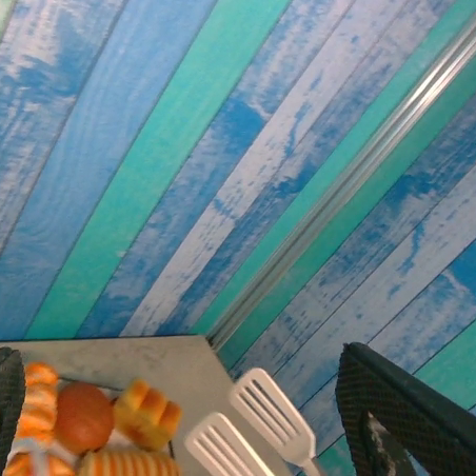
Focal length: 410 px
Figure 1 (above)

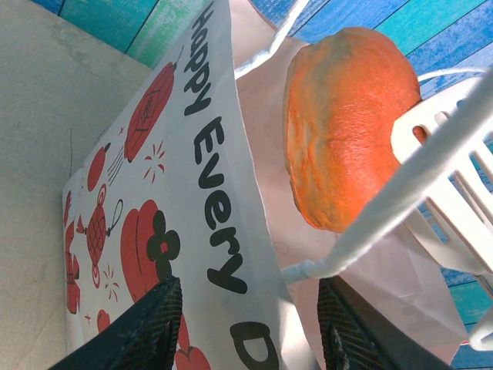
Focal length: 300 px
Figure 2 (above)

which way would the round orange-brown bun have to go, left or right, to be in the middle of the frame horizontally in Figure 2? left
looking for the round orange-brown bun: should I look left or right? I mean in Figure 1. left
